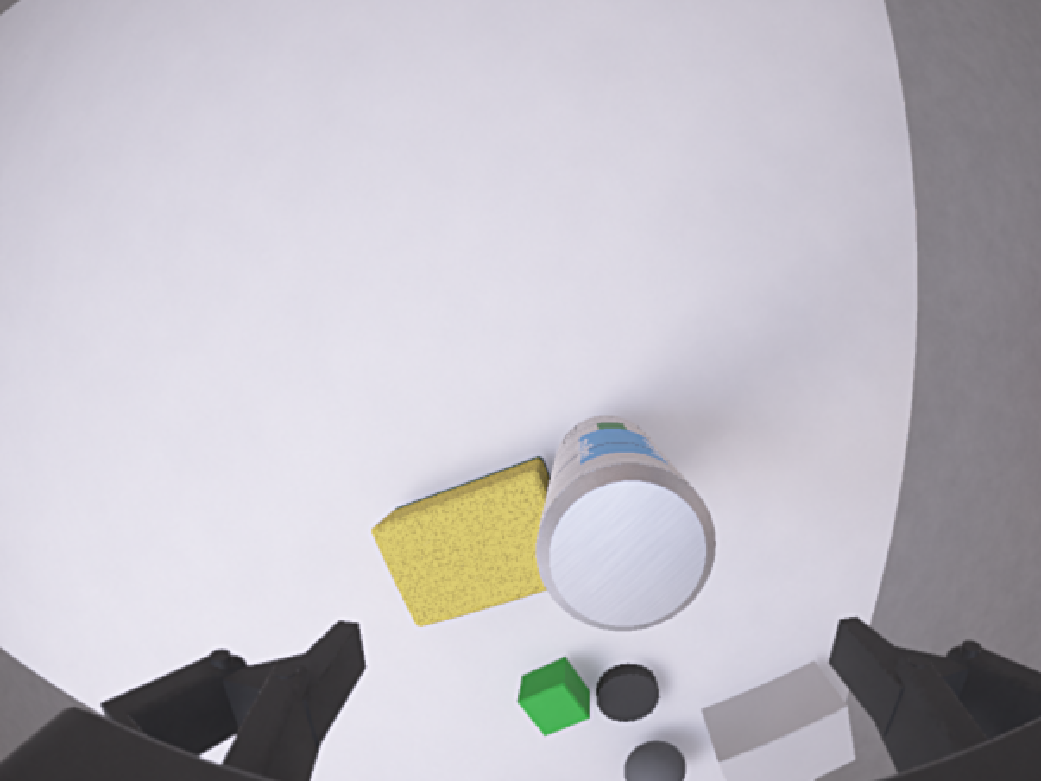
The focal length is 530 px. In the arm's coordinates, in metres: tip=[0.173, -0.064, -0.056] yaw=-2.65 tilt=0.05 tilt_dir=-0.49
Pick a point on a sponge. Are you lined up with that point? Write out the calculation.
Sponge: at (466, 545)
Where the gripper would land: (599, 581)
Offset right in the image ≈ -0.059 m
Offset up in the image ≈ -0.025 m (measured parallel to the ground, though from here the point appears above the landing spot)
Image right, in the arm's axes = (cos(yaw), sin(yaw)) = (cos(-2.65), sin(-2.65)) = (-0.882, -0.472)
Image up, in the arm's axes = (-sin(yaw), cos(yaw)) = (0.472, -0.882)
Move = offset right · image right + offset up · image up = -0.059 · (-0.882, -0.472) + (-0.025) · (0.472, -0.882) = (0.040, 0.050) m
Goal = tip + move = (0.173, -0.064) + (0.040, 0.050) = (0.213, -0.014) m
Length of the move = √(0.040² + 0.050²) = 0.064 m
Lined up (within 0.02 m)? 0.064 ≥ 0.02, so no
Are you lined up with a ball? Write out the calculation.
Ball: at (655, 769)
Where the gripper would land: (599, 581)
Offset right in the image ≈ 0.044 m
Offset up in the image ≈ -0.176 m
Image right, in the arm's axes = (cos(yaw), sin(yaw)) = (cos(-2.65), sin(-2.65)) = (-0.882, -0.472)
Image up, in the arm's axes = (-sin(yaw), cos(yaw)) = (0.472, -0.882)
Move = offset right · image right + offset up · image up = 0.044 · (-0.882, -0.472) + (-0.176) · (0.472, -0.882) = (-0.122, 0.134) m
Goal = tip + move = (0.173, -0.064) + (-0.122, 0.134) = (0.051, 0.070) m
Length of the move = √((-0.122)² + 0.134²) = 0.181 m
Lined up (within 0.02 m)? 0.181 ≥ 0.02, so no
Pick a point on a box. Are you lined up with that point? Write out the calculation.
Box: at (779, 735)
Where the gripper would land: (599, 581)
Offset right in the image ≈ 0.110 m
Offset up in the image ≈ -0.140 m
Image right, in the arm's axes = (cos(yaw), sin(yaw)) = (cos(-2.65), sin(-2.65)) = (-0.882, -0.472)
Image up, in the arm's axes = (-sin(yaw), cos(yaw)) = (0.472, -0.882)
Move = offset right · image right + offset up · image up = 0.110 · (-0.882, -0.472) + (-0.140) · (0.472, -0.882) = (-0.163, 0.072) m
Goal = tip + move = (0.173, -0.064) + (-0.163, 0.072) = (0.010, 0.008) m
Length of the move = √((-0.163)² + 0.072²) = 0.178 m
Lined up (within 0.02 m)? 0.178 ≥ 0.02, so no
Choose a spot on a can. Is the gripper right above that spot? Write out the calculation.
Can: at (622, 529)
Where the gripper would land: (599, 581)
Offset right in the image ≈ 0.006 m
Offset up in the image ≈ 0.016 m
Image right, in the arm's axes = (cos(yaw), sin(yaw)) = (cos(-2.65), sin(-2.65)) = (-0.882, -0.472)
Image up, in the arm's axes = (-sin(yaw), cos(yaw)) = (0.472, -0.882)
Move = offset right · image right + offset up · image up = 0.006 · (-0.882, -0.472) + 0.016 · (0.472, -0.882) = (0.002, -0.017) m
Goal = tip + move = (0.173, -0.064) + (0.002, -0.017) = (0.175, -0.081) m
Length of the move = √(0.002² + (-0.017)²) = 0.017 m
Lined up (within 0.02 m)? 0.017 < 0.02, so yes
